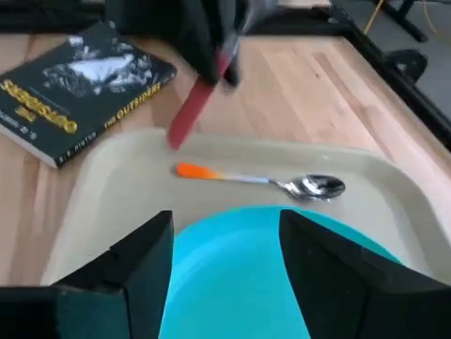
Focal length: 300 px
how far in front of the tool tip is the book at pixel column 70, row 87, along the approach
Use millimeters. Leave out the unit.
274
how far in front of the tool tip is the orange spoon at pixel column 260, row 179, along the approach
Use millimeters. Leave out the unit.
202
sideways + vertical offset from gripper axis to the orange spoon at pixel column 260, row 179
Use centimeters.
right: 5.1, then down: 6.6
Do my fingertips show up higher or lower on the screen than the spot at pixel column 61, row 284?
higher
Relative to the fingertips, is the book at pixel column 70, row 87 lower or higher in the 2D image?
higher
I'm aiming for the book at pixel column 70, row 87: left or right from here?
left
